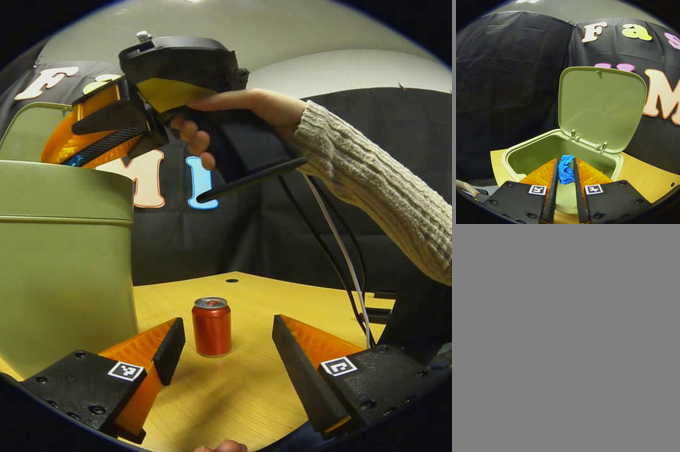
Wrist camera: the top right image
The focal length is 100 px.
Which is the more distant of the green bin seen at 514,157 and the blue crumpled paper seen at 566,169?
the green bin
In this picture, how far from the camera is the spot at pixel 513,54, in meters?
around 0.573 meters
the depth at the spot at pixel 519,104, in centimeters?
around 76.1 centimeters
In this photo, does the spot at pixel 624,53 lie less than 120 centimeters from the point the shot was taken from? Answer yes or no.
yes
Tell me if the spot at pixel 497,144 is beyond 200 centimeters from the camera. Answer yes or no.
no
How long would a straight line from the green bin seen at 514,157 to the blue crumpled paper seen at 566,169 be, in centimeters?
around 14.0 centimeters
